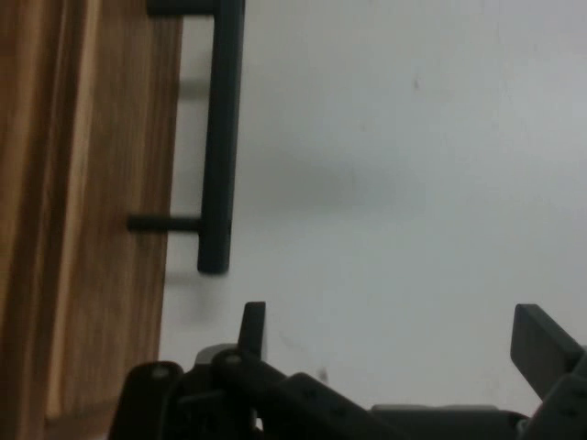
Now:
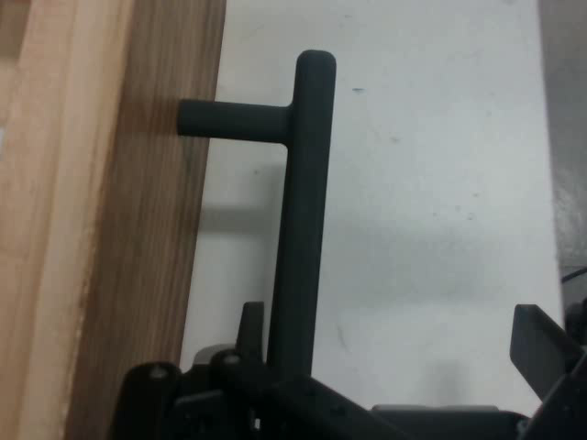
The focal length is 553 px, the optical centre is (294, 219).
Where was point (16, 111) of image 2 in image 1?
out of view
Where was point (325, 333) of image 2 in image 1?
out of view
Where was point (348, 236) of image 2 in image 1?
out of view
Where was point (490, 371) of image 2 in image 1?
out of view
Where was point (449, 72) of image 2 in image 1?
out of view
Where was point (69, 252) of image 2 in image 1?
out of view
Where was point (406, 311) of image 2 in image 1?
out of view
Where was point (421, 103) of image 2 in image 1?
out of view
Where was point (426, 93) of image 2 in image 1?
out of view
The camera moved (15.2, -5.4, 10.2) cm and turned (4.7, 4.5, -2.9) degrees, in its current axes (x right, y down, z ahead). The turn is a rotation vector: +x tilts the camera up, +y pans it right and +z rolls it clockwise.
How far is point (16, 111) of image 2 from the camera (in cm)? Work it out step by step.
Match in image 1: out of view, so can't triangulate
Estimated depth: about 12.1 cm
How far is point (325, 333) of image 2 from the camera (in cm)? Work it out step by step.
Match in image 1: out of view, so can't triangulate
Estimated depth: about 25.5 cm
